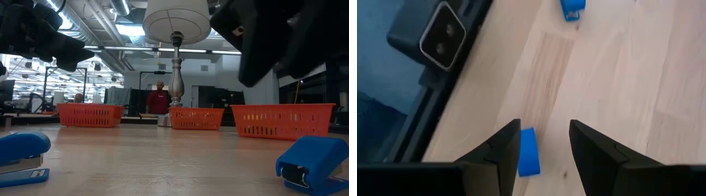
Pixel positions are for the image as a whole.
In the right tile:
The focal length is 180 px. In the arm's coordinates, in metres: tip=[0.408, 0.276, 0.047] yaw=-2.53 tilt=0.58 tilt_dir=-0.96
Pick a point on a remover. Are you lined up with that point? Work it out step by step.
Remover: pixel (527, 152)
Going straight down, the gripper lands at: (541, 130)
Gap right in the picture ≈ -0.013 m
Gap up in the picture ≈ -0.018 m
Picture right, in the arm's axes = (cos(yaw), sin(yaw)) = (cos(-2.53), sin(-2.53)) = (-0.819, -0.574)
Picture up, in the arm's axes = (-sin(yaw), cos(yaw)) = (0.574, -0.819)
Move = gap right × picture right + gap up × picture up = -0.013 × (-0.819, -0.574) + (-0.018) × (0.574, -0.819) = (0.000, 0.022) m
Target = tip + move = (0.408, 0.276) + (0.000, 0.022) = (0.408, 0.298) m
Length of the move = √(0.000² + 0.022²) = 0.022 m
Lined up (within 0.02 m)? 0.022 ≥ 0.02, so no
